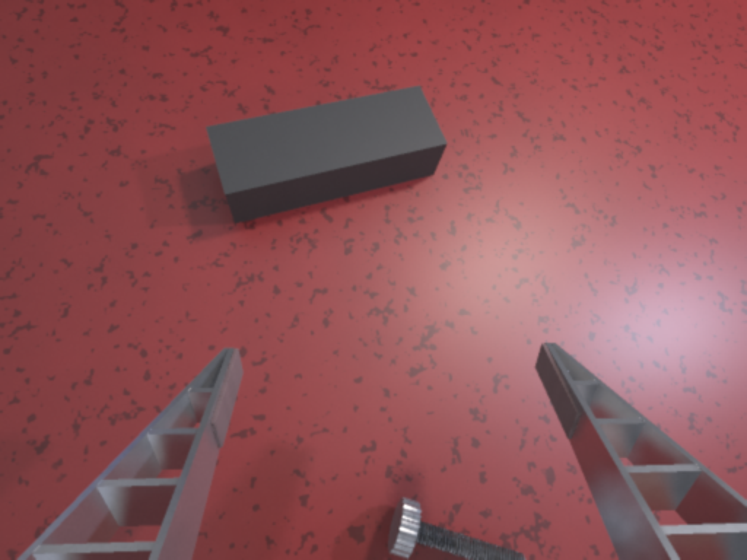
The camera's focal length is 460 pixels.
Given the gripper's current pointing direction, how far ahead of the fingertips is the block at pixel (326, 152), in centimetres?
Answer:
9.8cm
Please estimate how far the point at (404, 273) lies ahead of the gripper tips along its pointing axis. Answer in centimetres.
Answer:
7.7cm
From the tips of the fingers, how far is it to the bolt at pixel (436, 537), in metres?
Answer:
0.076m
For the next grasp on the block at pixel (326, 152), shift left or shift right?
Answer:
Left
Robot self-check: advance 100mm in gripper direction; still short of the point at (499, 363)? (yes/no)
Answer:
No
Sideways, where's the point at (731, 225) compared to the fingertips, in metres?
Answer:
0.196m right
